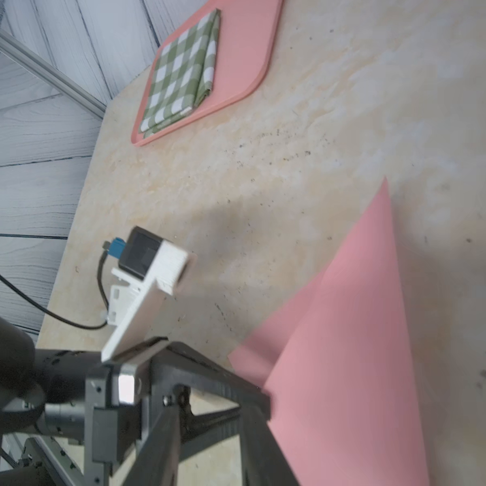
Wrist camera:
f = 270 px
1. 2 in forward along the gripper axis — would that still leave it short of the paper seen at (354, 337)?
yes
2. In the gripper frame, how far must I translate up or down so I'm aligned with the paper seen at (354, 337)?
1.2 in down
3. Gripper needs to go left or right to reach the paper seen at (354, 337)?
right
